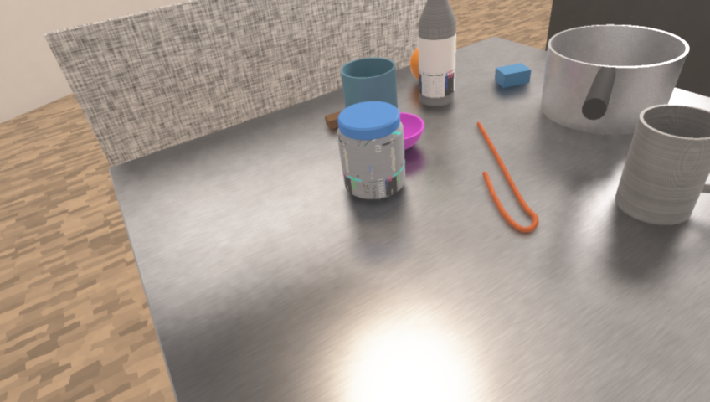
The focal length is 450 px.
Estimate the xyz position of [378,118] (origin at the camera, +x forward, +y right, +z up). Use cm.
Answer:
(50.5, 2.7, 9.3)

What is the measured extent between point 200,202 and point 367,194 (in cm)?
22.1

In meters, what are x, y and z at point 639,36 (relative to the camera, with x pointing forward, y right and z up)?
(0.662, 0.419, 0.243)

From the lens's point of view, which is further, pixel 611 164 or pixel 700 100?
pixel 700 100

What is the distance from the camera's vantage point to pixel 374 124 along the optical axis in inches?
19.50

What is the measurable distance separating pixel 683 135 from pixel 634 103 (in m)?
0.13

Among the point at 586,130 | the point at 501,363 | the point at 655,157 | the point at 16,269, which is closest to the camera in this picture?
the point at 501,363

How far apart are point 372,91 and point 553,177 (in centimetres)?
28.4

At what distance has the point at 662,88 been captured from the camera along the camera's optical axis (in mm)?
573

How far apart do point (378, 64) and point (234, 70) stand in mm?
347

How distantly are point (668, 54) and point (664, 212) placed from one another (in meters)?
0.31

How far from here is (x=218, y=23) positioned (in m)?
0.86

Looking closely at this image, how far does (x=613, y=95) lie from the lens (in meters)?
0.58

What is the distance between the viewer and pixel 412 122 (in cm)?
65.3

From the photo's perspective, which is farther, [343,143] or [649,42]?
[649,42]

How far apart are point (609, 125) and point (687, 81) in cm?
40.0

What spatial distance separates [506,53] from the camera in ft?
2.90

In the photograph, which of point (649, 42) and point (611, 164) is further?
point (649, 42)

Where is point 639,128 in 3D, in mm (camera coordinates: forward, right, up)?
(442, 280, 71)

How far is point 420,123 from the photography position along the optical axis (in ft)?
2.08

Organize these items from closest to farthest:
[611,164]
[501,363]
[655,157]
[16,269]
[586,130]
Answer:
[501,363], [655,157], [611,164], [586,130], [16,269]

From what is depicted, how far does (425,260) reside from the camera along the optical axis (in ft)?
1.51

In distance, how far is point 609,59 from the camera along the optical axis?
70.2cm
